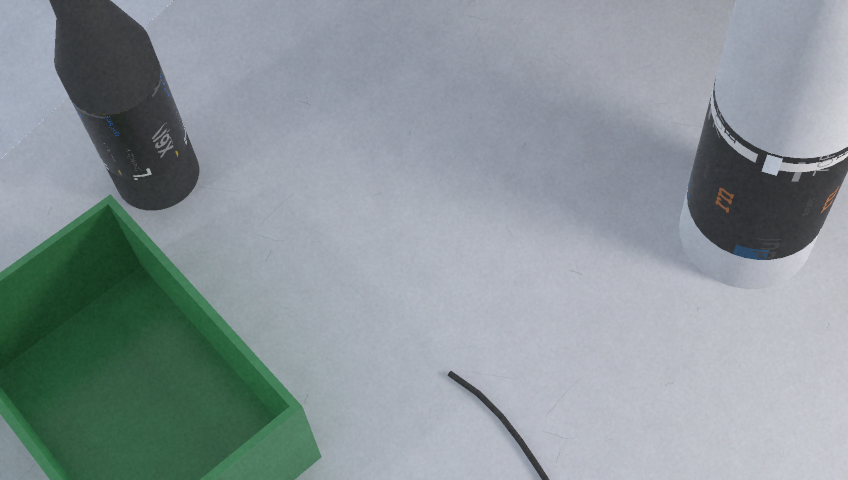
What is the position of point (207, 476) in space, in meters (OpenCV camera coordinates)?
(-0.119, 0.129, 0.660)

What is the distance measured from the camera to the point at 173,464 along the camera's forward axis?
749 mm

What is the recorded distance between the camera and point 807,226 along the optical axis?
0.729 m

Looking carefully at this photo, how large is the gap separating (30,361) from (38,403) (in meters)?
0.031

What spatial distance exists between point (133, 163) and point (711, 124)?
371 millimetres

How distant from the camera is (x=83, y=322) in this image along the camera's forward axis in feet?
2.631

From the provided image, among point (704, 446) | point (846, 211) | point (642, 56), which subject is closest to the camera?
point (704, 446)

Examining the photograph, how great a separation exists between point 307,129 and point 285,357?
0.591ft

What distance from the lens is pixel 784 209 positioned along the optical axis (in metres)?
0.703

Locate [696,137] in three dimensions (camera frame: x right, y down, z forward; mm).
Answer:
(193, -72, 852)

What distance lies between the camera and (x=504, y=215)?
2.719 feet

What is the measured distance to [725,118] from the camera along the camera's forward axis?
0.670m

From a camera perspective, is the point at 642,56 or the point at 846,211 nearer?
the point at 846,211

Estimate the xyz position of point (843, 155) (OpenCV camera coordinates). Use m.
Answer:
(0.232, -0.047, 0.666)

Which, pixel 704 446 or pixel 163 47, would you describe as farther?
pixel 163 47

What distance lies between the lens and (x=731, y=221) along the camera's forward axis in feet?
2.400

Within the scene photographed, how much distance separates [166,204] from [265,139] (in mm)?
86

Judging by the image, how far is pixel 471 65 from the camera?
0.894 meters

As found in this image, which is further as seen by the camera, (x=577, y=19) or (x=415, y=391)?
(x=577, y=19)

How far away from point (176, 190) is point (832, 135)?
0.436 metres

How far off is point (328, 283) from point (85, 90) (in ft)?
0.662

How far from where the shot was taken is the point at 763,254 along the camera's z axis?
2.461ft

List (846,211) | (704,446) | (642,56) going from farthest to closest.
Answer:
(642,56) → (846,211) → (704,446)
